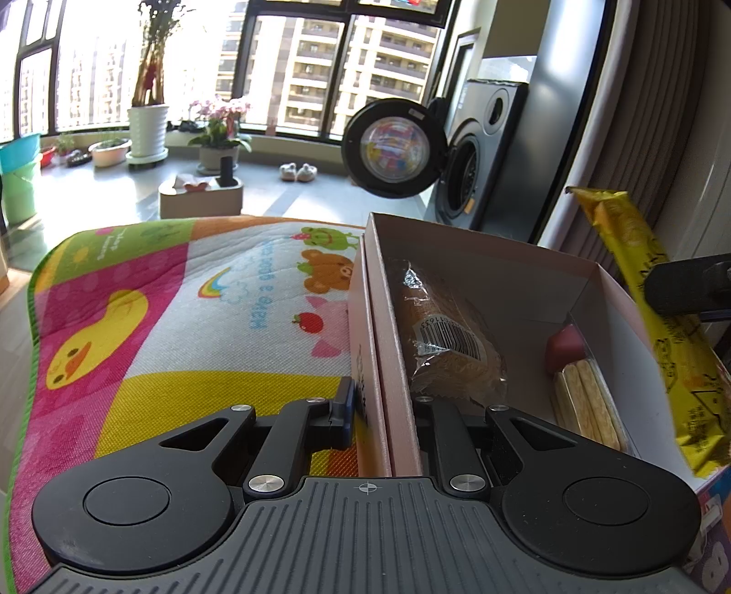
Give me the range from the camera to the spot at pixel (x=251, y=169).
A) 1044 millimeters
B) 2076 millimeters
B
Which one's further back, the spot at pixel (x=280, y=152) or the spot at pixel (x=225, y=189)?
A) the spot at pixel (x=280, y=152)
B) the spot at pixel (x=225, y=189)
A
Determine the distance from the spot at pixel (x=536, y=398) to the spot at pixel (x=103, y=381).
A) 1259 millimeters
B) 272 millimeters
C) 755 millimeters
D) 453 millimeters
B
Estimate the camera's range to the spot at pixel (x=392, y=197).
A) 557 millimeters
B) 322 millimeters
C) 1670 millimeters
D) 965 millimeters
C
Estimate how far the spot at pixel (x=280, y=152) lies from the spot at pixel (x=225, y=189) in the physical scene.
A) 1603 millimeters
B) 2737 millimeters
A
Give the depth of the spot at pixel (x=175, y=347) relative to the camera.
A) 318 millimeters
B) 177 millimeters
B
Find how much deeper the spot at pixel (x=536, y=398) is than the spot at pixel (x=103, y=381) in this image.
A) 35 millimeters
B) 159 millimeters
C) 338 millimeters
D) 75 millimeters
A
